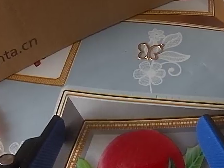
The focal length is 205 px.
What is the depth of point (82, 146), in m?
0.11
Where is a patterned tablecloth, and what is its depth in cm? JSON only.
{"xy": [195, 77], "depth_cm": 14.0}
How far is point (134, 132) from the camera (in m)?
0.12
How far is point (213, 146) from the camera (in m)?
0.09
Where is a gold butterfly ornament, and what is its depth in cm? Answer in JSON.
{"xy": [150, 50], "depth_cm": 15.6}
